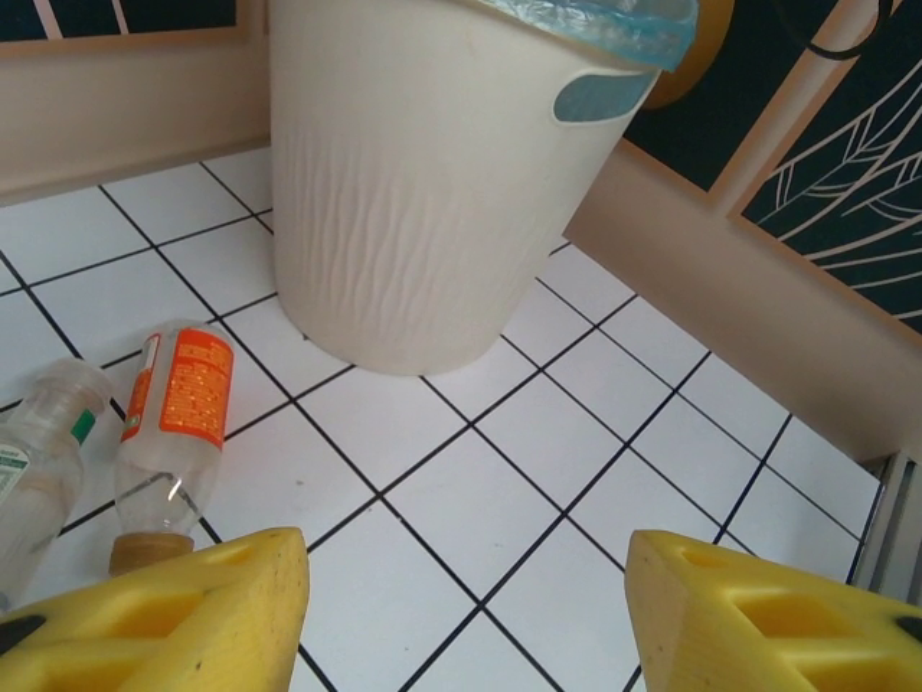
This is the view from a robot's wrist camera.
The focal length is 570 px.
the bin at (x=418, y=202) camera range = 34.3 cm.
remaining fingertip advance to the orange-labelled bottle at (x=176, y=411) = 21.5 cm.
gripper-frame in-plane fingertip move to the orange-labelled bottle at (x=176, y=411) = Left: 17.0 cm, down: 11.0 cm.
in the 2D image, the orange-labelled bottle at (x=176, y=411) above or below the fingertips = Above.
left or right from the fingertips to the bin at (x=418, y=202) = Left.
